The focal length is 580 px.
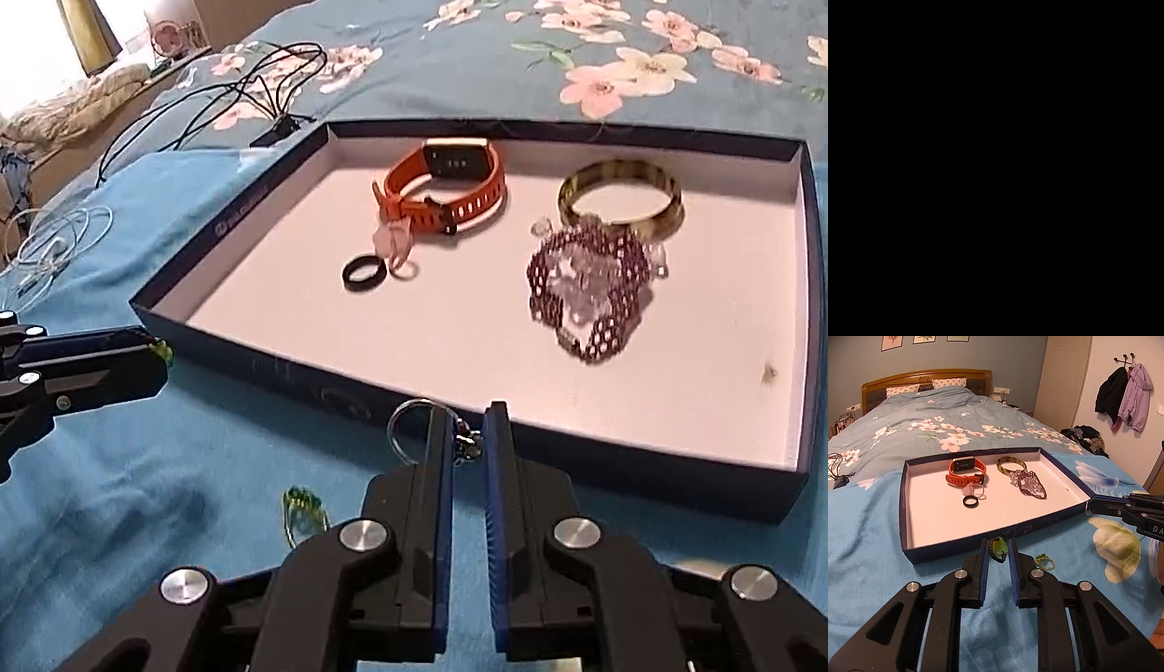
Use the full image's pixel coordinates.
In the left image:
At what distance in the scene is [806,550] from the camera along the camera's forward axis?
133mm

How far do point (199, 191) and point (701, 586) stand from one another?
0.432m

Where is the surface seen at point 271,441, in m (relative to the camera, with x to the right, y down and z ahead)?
(-0.058, 0.043, 0.226)

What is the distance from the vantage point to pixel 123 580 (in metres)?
0.192

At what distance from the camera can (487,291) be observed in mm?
251

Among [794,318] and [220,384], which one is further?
[220,384]

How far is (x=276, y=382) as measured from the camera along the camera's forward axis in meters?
0.231

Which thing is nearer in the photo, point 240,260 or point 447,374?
point 447,374

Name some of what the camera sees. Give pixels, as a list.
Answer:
- small chain (411, 428)

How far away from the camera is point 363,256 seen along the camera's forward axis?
11.32 inches

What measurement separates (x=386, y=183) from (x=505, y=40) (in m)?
0.386

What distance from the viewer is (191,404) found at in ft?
0.833

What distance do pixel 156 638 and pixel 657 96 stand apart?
0.538 metres

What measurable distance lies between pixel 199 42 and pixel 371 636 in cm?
273.0

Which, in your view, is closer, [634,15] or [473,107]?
[473,107]

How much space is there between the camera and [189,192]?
0.424 metres

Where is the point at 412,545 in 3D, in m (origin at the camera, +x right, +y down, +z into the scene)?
(-0.001, 0.032, 0.085)

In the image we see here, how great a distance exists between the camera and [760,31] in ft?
1.998
